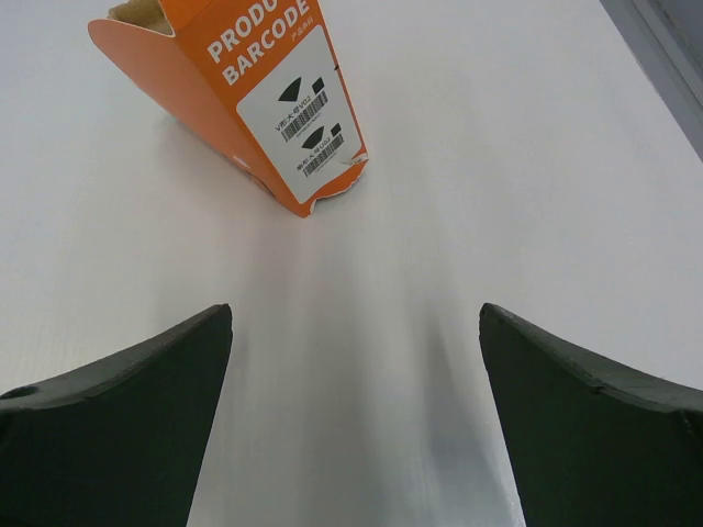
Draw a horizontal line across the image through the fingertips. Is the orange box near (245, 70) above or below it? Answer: above
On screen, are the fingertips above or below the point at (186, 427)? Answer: above
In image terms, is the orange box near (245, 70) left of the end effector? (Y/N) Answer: Y
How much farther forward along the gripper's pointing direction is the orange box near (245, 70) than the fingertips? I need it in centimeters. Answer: 6.6
